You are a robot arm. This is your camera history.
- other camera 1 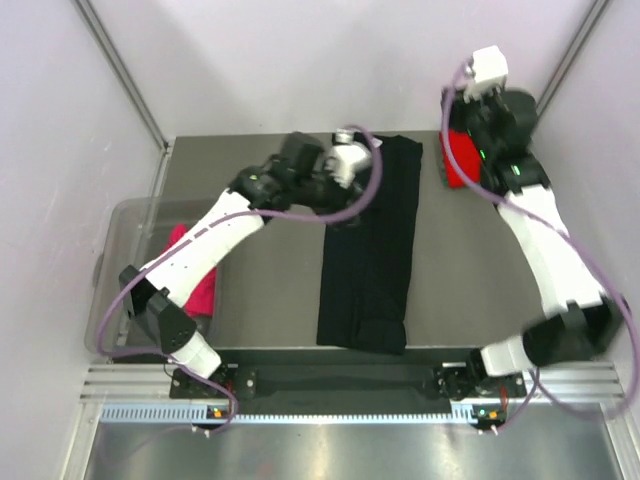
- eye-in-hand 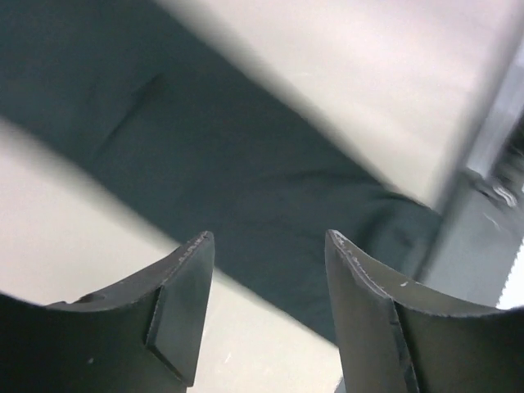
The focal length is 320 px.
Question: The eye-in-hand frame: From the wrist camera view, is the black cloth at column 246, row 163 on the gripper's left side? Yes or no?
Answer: Yes.

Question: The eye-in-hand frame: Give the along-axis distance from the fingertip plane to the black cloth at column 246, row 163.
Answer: Approximately 20.7 cm.

